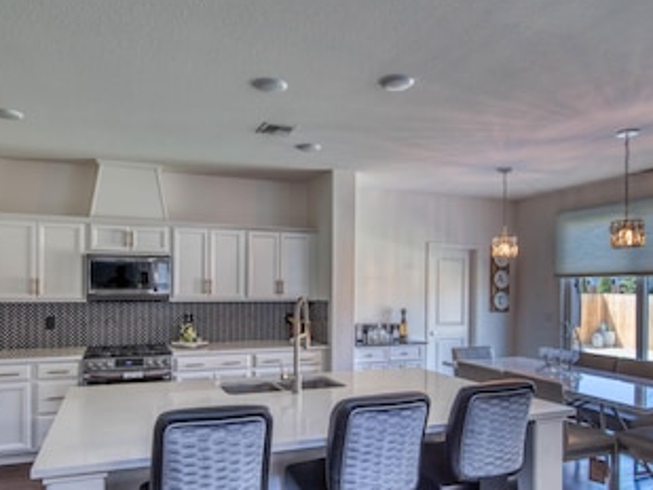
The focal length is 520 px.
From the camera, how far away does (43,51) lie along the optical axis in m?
2.56

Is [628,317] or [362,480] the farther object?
[628,317]

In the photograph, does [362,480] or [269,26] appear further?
[269,26]

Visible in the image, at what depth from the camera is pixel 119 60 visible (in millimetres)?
2677

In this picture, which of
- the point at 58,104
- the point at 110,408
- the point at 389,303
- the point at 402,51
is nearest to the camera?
the point at 110,408

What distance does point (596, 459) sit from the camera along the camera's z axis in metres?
3.64

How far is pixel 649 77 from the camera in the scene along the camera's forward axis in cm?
299

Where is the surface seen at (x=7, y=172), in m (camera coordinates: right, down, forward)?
(-2.93, -0.64, 4.66)

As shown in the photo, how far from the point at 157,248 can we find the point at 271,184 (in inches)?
57.3

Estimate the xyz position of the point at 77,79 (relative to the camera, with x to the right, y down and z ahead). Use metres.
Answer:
(-1.38, -0.89, 2.89)

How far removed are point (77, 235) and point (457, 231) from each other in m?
4.37

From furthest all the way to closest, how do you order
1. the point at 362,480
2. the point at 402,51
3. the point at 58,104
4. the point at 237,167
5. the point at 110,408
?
the point at 237,167 > the point at 58,104 > the point at 402,51 > the point at 110,408 > the point at 362,480

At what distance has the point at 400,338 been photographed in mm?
6053

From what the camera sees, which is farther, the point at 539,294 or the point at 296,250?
the point at 539,294

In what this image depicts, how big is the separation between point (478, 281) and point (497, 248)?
1968mm

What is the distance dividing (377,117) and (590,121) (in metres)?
1.43

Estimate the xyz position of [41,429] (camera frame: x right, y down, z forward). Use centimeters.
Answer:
(-235, 153, 396)

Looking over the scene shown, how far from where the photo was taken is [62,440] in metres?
1.79

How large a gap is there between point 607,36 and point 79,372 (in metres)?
4.15

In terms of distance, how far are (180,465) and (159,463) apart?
0.22 ft

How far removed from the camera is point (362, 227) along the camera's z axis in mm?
6123

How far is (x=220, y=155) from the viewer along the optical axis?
4532 millimetres

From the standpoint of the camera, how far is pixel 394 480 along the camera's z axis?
1.90 m
